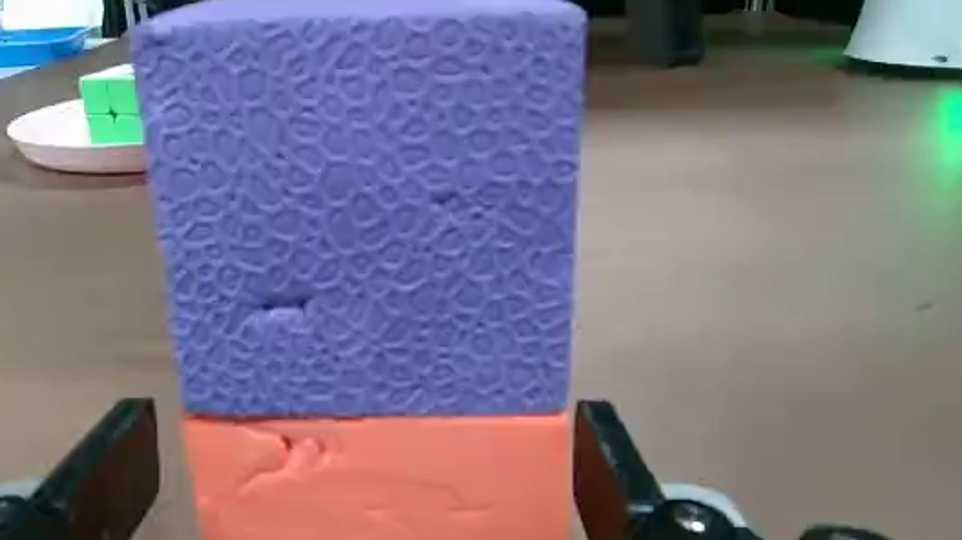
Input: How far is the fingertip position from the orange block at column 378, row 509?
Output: 4.4 cm in a straight line.
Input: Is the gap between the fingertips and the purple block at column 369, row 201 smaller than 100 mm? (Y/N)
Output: Y.
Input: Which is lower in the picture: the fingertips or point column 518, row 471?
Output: Point column 518, row 471 is lower in the picture.
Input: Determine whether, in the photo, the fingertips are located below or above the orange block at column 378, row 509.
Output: In the photo, the fingertips are above the orange block at column 378, row 509.
